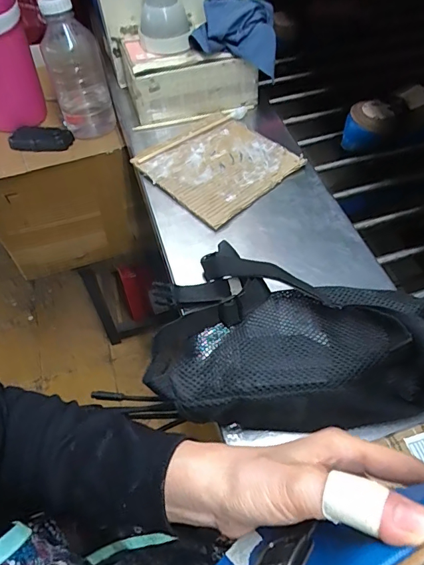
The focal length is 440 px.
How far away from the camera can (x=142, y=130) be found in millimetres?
685

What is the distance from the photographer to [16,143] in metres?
0.802

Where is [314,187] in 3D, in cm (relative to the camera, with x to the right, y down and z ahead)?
(14.0, -13.0, 59.1)

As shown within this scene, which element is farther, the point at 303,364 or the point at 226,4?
the point at 226,4

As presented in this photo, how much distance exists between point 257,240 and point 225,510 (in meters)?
0.351

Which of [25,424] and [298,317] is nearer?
[25,424]

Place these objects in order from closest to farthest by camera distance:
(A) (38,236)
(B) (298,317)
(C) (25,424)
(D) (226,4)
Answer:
(C) (25,424)
(B) (298,317)
(D) (226,4)
(A) (38,236)

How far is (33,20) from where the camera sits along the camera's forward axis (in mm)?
954

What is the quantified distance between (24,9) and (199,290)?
823mm

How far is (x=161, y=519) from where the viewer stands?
26.8 cm

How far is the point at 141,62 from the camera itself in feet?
2.087

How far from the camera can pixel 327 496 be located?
0.195 meters

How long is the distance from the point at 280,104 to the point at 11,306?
3.733 ft

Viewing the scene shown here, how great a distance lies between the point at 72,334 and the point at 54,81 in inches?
34.21

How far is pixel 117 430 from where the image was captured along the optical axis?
0.922 feet

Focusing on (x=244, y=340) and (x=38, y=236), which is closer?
(x=244, y=340)

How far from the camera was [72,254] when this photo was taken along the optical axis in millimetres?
968

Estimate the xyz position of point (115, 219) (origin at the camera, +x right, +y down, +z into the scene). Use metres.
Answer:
(-0.203, -0.134, 0.925)

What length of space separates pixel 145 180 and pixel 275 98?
1.090ft

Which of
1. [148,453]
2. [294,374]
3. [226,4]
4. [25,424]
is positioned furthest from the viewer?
[226,4]

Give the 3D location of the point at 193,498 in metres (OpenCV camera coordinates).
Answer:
(-0.010, 0.118, 0.240)

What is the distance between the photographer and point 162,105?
67.0cm

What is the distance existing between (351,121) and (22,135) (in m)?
0.568
